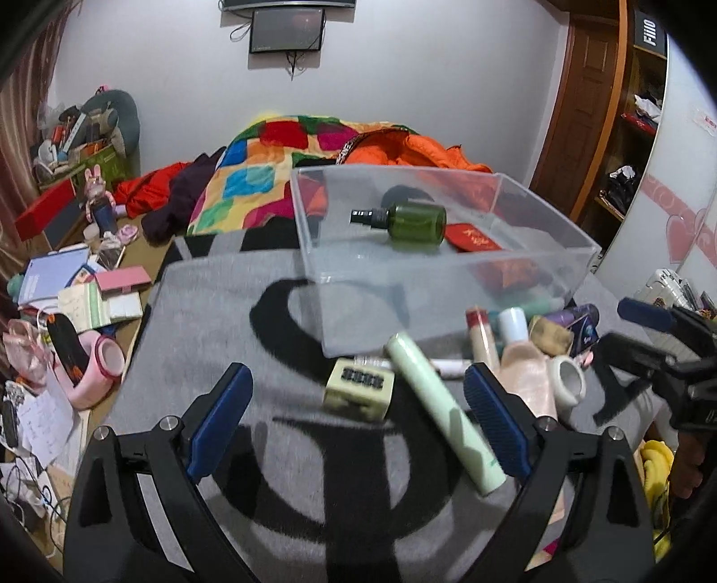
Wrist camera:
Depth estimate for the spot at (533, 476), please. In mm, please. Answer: 45
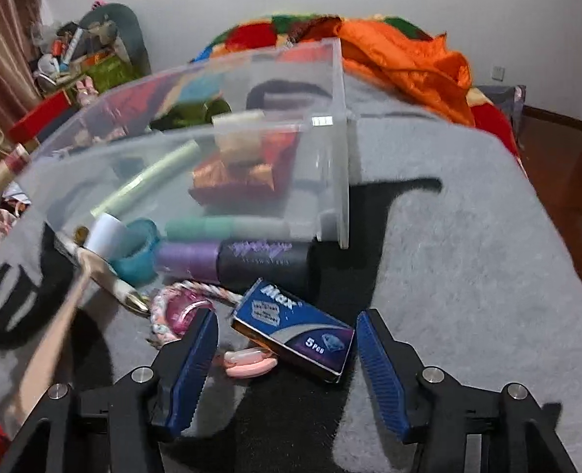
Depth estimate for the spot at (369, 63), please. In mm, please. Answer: 410
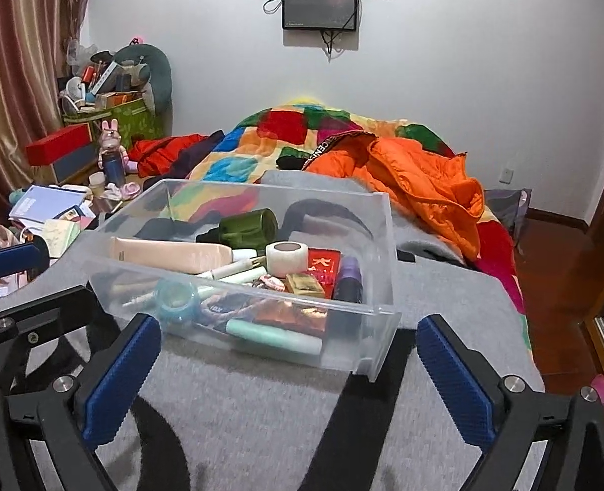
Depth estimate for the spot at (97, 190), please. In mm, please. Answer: 981
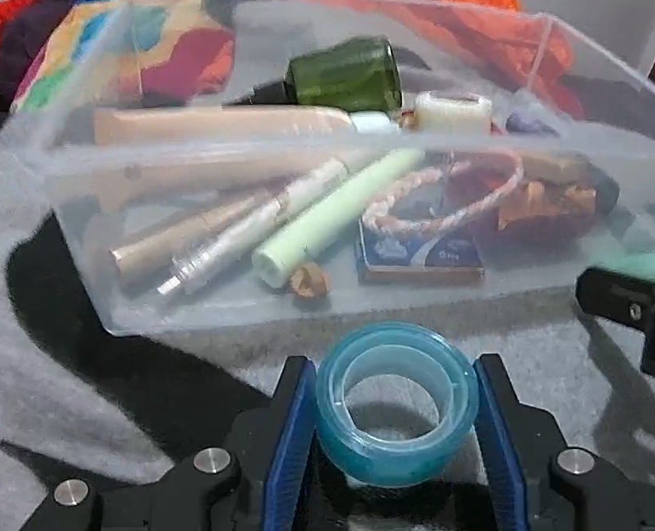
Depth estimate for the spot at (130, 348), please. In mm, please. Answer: 151
